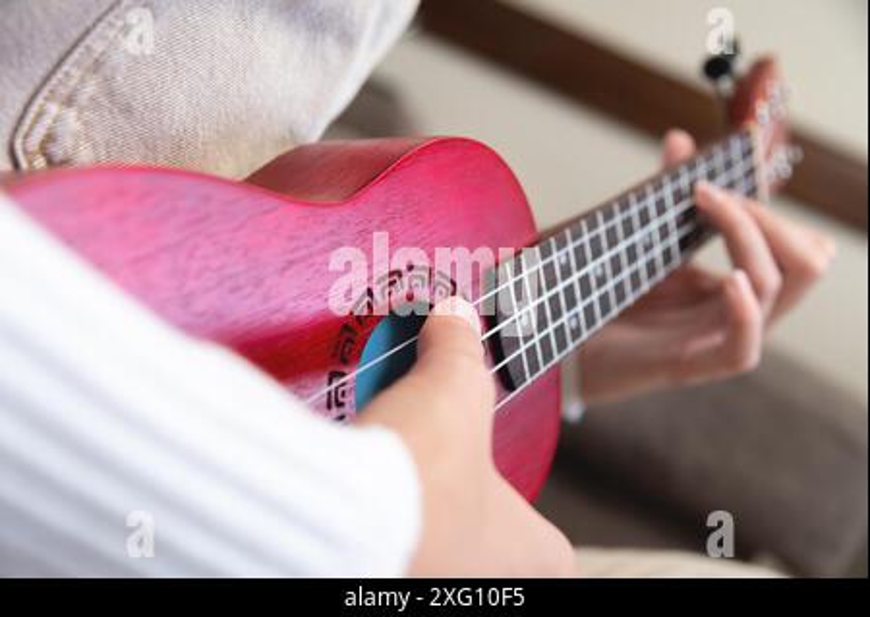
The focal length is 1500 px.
Which of these is closer to the viewer: the tuning peg near (722, 64) or the ukulele neck near (606, 260)?
A. the ukulele neck B. the tuning peg
Answer:
A
Who's farther from the camera here, the surface at (712, 308) or the surface at (841, 465)?
A. the surface at (712, 308) B. the surface at (841, 465)
Answer:
B
Seen from the camera, which is farther off, the surface at (387, 453) or the surface at (749, 126)?
A. the surface at (749, 126) B. the surface at (387, 453)
Answer:
A
